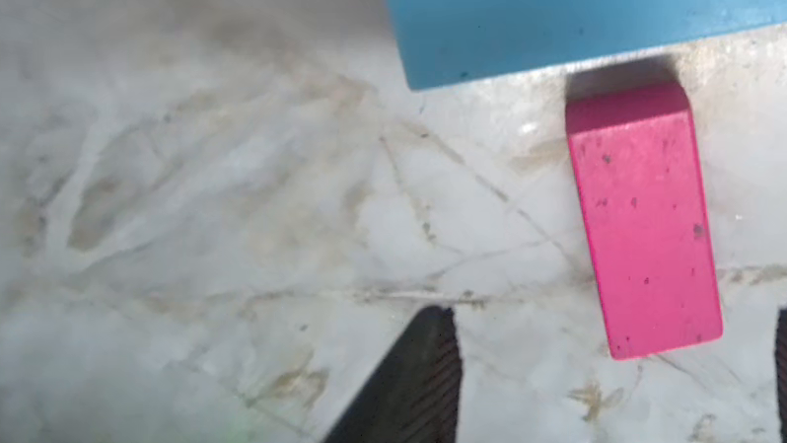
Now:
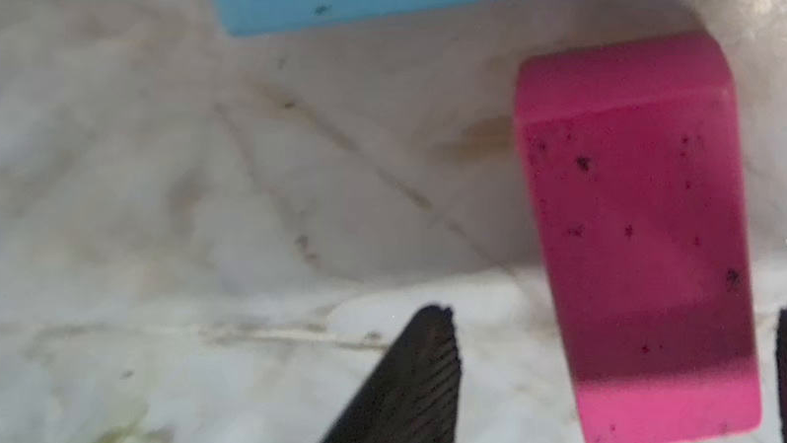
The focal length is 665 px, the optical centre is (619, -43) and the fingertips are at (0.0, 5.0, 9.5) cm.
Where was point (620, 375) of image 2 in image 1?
[631, 300]
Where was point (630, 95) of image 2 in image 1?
[632, 122]
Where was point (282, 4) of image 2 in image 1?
[442, 73]
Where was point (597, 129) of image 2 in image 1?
[615, 139]
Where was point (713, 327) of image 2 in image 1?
[688, 265]
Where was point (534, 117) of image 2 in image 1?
[574, 137]
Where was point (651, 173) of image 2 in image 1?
[647, 168]
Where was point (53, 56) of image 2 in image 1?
[287, 110]
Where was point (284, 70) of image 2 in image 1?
[422, 114]
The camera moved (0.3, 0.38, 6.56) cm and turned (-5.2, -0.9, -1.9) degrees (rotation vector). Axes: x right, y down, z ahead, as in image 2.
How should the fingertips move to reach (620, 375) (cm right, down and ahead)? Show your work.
In image 1: (631, 300)
Lens distortion: small
Without the rotation = (631, 300) rotated by (5.2, 0.9, 1.9) degrees = (631, 227)
Disparity in y = 227 − 375 = -148 px
Pixels from centre = 227 − (-43) = 270 px
Depth = (focal length × move down − pixels from centre × move ahead) ÷ disparity = (665 × 0.38 − 270 × 6.56) ÷ (-148) = (252.7 − 1771.2) ÷ (-148) = -1518.5 ÷ (-148) = 10.3 cm
Right of the camera ≈ 0.0 cm
Down from the camera ≈ 6.0 cm
From the fingertips = (right, down, depth) − fingertips = (0.0, 6.0, 10.3) − (0.0, 5.0, 9.5) = (0.0, 1.0, 0.8) cm
If I closed now, would that point be between the fingertips? maybe
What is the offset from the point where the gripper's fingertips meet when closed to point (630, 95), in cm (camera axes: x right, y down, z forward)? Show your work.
In image 1: (632, 122)
Lens distortion: small, but non-square pixels can throw off triangulation
Depth by eye ≈ 8.3 cm
Right of the camera = (x − centre x) × depth ÷ focal length = (630 − 619) × 8.3 ÷ 665 = 0.1 cm
Down from the camera = (y − centre y) × depth ÷ focal length = (95 − (-43)) × 8.3 ÷ 665 = 1.7 cm
From the fingertips = (right, down, depth) − fingertips = (0.1, 1.7, 8.3) − (0.0, 5.0, 9.5) = (0.1, -3.3, -1.2) cm
If I closed now, would that point be between the fingertips? no
